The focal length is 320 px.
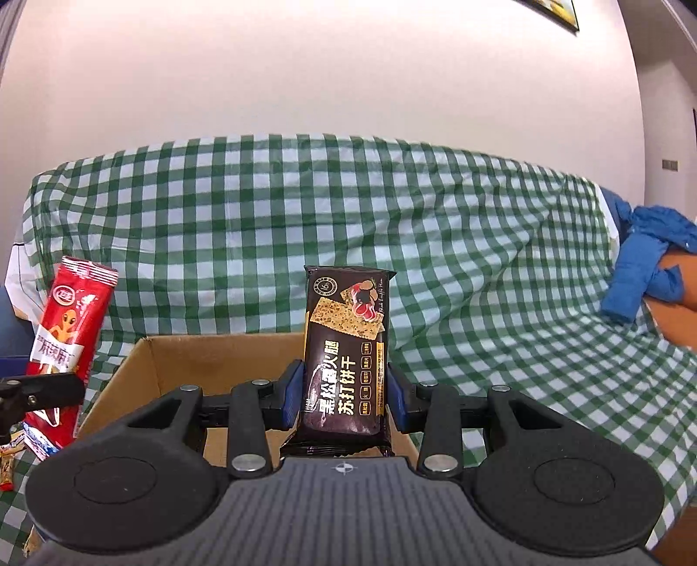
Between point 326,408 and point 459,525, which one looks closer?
point 459,525

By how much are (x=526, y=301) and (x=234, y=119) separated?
0.86 m

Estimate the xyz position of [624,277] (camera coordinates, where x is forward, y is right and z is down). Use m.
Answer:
(0.720, 0.850, -0.043)

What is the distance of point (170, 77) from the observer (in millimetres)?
612

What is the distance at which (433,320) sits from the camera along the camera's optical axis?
1.880 ft

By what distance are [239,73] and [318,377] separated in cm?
82.4

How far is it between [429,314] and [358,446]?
483 millimetres

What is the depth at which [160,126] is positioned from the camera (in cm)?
64.2

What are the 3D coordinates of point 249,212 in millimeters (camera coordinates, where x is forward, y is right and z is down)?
(618, -190, -159)

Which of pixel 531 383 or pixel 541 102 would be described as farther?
pixel 541 102

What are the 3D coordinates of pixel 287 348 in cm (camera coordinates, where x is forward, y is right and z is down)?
(41.8, -7.6, 7.4)

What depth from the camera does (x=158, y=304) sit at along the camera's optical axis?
563 mm

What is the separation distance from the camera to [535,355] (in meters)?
0.60

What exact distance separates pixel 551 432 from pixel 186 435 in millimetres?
85

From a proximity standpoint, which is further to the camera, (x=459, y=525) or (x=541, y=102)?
(x=541, y=102)

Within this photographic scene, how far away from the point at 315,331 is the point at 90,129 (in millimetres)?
924

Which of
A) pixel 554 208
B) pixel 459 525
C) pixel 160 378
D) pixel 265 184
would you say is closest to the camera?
pixel 459 525

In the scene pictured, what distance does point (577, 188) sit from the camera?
85.0cm

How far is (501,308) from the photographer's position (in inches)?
27.92

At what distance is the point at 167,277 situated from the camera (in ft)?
1.85

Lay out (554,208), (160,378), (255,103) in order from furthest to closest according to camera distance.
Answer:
(554,208)
(255,103)
(160,378)

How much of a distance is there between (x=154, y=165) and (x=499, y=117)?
973mm

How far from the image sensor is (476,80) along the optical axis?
2.607 ft
